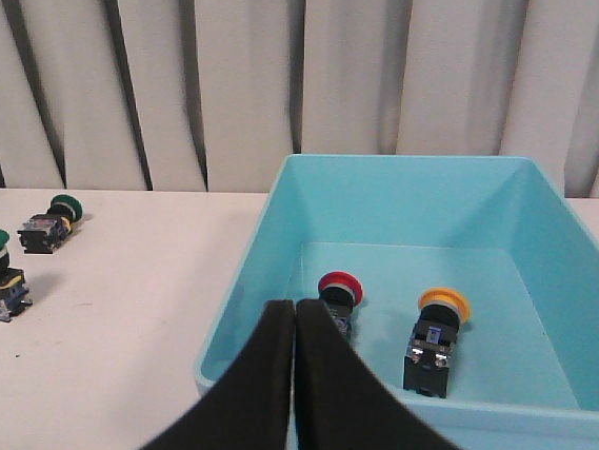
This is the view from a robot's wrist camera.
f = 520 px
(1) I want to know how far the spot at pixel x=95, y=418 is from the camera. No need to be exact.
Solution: about 37cm
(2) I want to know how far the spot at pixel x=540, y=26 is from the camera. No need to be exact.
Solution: about 54cm
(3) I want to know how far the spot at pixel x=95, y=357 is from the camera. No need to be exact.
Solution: about 43cm
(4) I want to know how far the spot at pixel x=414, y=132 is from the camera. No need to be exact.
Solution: about 62cm
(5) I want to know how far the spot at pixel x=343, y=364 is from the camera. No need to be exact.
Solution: about 9cm
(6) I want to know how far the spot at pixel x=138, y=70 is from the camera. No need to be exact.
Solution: about 61cm
